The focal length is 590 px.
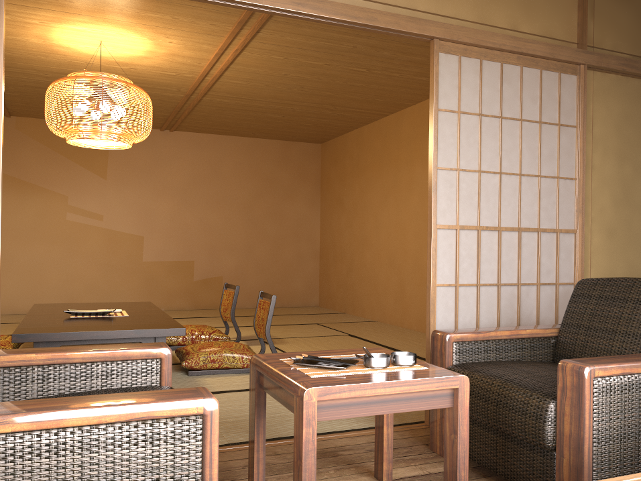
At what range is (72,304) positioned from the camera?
5.31 metres

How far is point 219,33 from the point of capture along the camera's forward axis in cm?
455

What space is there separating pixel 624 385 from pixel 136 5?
371 cm

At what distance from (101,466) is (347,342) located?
14.5ft

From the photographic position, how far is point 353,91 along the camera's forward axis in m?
6.12

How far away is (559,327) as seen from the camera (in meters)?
2.76

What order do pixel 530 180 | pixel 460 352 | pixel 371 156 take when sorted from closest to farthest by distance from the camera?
1. pixel 460 352
2. pixel 530 180
3. pixel 371 156

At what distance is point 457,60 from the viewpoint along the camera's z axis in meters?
3.77

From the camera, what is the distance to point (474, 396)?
2.26m

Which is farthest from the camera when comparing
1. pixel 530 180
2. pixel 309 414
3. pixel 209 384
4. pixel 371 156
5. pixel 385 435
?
pixel 371 156

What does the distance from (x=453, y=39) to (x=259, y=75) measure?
9.67 ft

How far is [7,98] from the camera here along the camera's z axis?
6694 millimetres

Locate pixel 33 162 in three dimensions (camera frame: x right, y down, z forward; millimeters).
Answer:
(-3662, -993, 7668)

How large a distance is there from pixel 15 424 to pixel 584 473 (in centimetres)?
159

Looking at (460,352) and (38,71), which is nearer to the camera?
(460,352)

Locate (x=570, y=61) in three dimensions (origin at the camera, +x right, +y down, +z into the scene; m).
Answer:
(1.39, -0.99, 3.29)

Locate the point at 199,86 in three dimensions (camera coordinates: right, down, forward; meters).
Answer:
(-1.22, -1.55, 6.03)

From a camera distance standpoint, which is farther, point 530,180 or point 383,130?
point 383,130

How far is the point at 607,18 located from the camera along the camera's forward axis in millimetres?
3494

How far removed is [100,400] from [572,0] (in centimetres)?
331

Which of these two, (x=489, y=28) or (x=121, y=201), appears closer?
(x=489, y=28)

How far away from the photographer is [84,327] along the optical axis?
3.79m

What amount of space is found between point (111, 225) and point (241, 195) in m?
1.83
